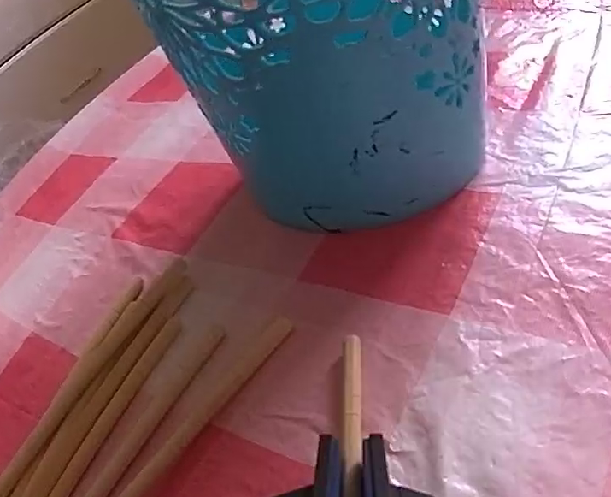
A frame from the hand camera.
the point at (408, 132) observed depth	6.2 inches.
farther target (the point at (455, 464), the point at (361, 300))	The point at (361, 300).
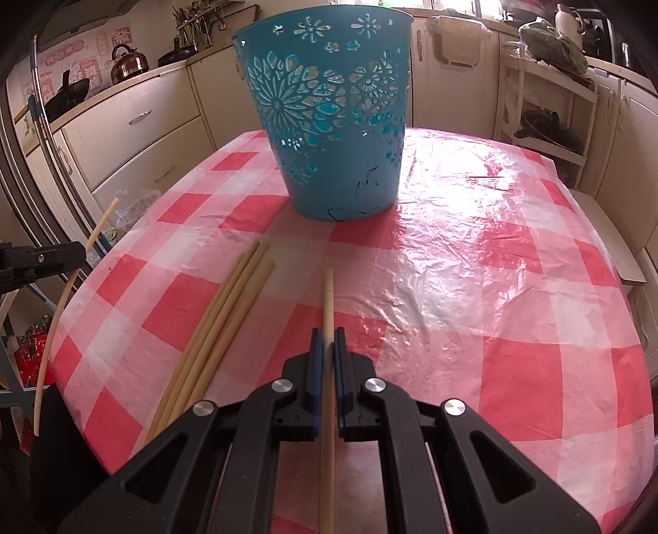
the point at (378, 470) observed depth	3.3 inches.
farther target (the point at (218, 189), the point at (315, 242))	The point at (218, 189).
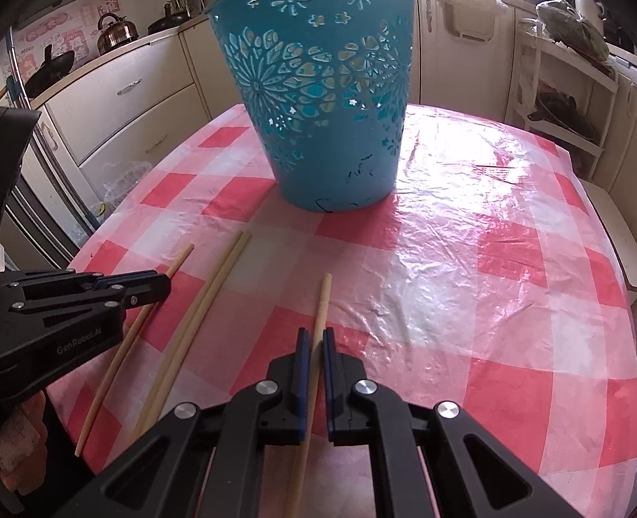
the point at (497, 329) observed depth	4.5 inches.
farther target (the point at (485, 77), the point at (118, 375))	The point at (485, 77).
